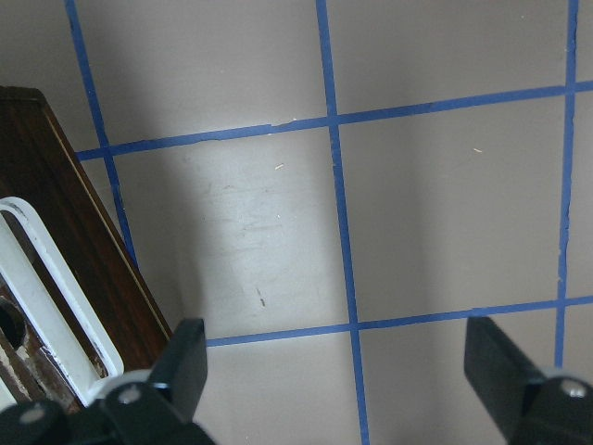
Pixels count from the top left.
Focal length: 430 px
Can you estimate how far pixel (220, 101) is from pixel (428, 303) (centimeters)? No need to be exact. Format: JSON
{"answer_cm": 32}
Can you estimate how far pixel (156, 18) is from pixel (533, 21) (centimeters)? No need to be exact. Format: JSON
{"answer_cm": 36}
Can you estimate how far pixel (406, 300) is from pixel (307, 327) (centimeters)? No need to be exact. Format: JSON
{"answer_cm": 12}
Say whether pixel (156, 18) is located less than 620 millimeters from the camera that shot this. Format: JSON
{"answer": true}
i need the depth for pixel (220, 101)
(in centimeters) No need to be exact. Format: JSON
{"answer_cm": 43}
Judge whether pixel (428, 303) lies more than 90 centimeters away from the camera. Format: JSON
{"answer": false}
